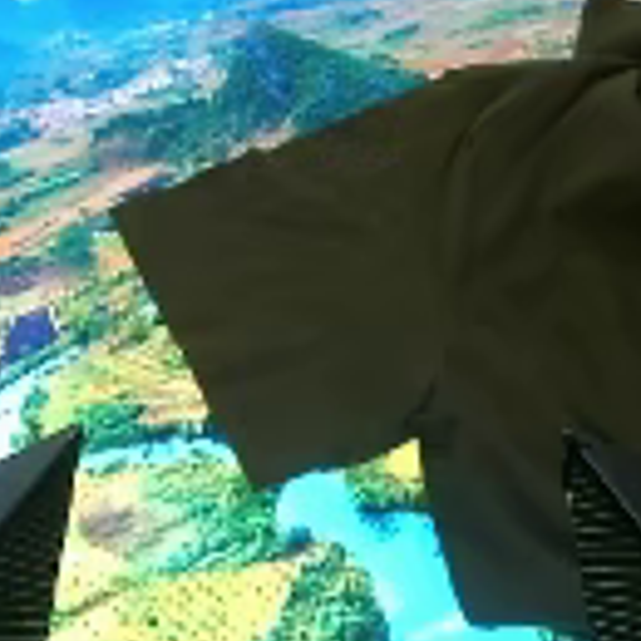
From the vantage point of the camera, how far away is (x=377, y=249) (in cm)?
55.1

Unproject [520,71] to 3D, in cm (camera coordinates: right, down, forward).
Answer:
(10.2, -12.7, 60.1)

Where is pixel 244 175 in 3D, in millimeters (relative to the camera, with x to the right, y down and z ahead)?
(-37, -71, 578)

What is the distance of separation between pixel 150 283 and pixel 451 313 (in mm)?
138

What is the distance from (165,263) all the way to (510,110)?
18.1cm

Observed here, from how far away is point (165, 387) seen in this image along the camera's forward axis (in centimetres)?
51.9

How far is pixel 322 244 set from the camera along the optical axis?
0.555 m

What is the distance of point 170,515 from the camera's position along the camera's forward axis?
19.22 inches

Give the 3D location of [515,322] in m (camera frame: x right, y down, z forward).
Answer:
(0.084, 0.001, 0.515)

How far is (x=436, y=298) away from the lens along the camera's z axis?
1.744 ft

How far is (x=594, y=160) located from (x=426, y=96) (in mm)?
103

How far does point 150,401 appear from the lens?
51.5 centimetres

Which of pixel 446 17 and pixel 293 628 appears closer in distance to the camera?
pixel 293 628

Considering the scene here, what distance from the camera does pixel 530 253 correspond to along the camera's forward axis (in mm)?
530

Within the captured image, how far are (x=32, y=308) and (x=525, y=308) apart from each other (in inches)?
8.70

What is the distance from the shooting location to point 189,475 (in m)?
0.498

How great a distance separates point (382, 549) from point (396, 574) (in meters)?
0.012

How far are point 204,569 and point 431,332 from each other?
0.463 ft

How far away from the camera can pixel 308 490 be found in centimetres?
49.6

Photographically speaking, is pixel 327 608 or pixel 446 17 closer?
pixel 327 608
